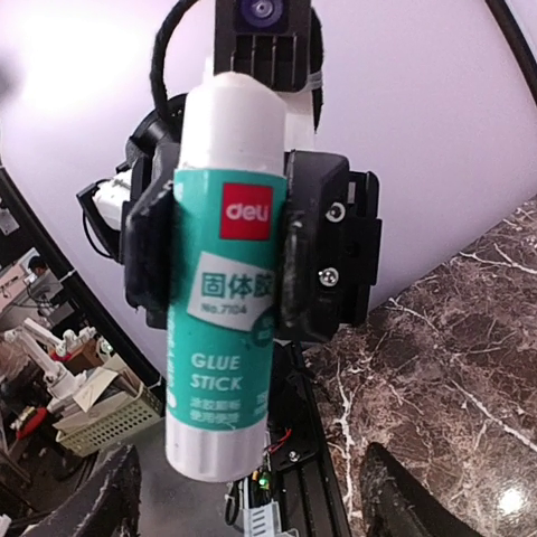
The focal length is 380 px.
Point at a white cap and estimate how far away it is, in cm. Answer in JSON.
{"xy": [235, 116], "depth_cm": 6.8}
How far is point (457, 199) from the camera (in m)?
0.659
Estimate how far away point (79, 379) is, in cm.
121.7
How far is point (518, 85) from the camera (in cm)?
59.6
